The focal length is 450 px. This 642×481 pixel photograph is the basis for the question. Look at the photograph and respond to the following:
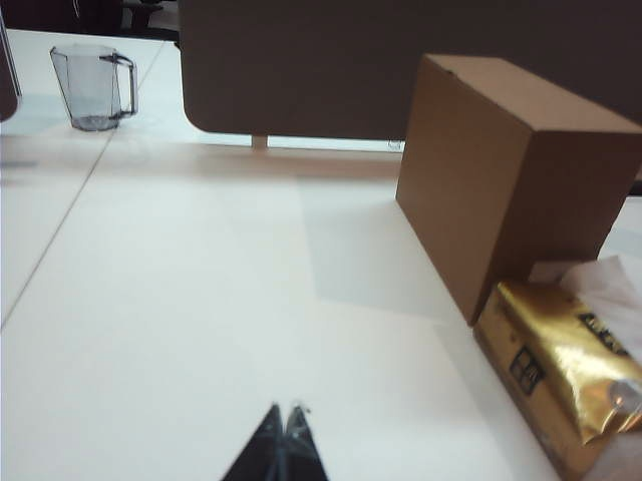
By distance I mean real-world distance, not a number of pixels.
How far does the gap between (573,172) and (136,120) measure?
616 millimetres

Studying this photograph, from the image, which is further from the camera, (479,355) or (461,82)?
(461,82)

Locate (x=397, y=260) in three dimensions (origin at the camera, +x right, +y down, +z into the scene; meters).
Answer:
(0.069, 0.018, 0.457)

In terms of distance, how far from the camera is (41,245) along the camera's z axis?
413 millimetres

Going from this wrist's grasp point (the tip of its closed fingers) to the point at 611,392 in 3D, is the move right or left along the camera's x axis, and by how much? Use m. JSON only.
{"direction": "right", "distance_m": 0.168}

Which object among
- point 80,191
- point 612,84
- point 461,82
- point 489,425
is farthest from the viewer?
point 612,84

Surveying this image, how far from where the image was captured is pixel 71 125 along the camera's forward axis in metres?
0.652

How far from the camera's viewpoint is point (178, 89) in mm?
860

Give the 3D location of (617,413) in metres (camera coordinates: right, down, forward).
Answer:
(0.157, 0.094, 0.249)

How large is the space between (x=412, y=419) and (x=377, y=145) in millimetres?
509

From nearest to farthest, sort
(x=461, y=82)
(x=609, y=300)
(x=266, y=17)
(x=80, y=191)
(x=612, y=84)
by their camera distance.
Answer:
1. (x=609, y=300)
2. (x=461, y=82)
3. (x=80, y=191)
4. (x=266, y=17)
5. (x=612, y=84)

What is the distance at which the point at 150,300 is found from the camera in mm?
367

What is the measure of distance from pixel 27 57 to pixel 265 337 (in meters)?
0.938

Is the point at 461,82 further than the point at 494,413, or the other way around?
the point at 461,82

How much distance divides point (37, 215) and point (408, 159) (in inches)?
15.38

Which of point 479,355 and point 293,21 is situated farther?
point 293,21

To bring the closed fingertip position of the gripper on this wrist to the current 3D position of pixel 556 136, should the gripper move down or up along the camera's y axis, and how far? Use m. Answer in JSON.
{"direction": "up", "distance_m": 0.106}

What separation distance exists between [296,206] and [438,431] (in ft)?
0.997

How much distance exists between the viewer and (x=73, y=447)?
0.843 feet

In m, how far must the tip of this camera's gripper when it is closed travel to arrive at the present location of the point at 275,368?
0.234

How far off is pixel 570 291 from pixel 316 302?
195 millimetres

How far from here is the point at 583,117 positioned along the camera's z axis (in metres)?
0.318

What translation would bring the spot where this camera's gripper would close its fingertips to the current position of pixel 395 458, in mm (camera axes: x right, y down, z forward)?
(49, 92, 178)

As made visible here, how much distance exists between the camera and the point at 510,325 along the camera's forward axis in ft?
1.062

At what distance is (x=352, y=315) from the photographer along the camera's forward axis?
1.244 ft

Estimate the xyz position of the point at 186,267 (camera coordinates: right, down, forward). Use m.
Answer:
(-0.129, 0.023, 0.409)

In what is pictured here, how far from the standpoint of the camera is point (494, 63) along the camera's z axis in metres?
0.466
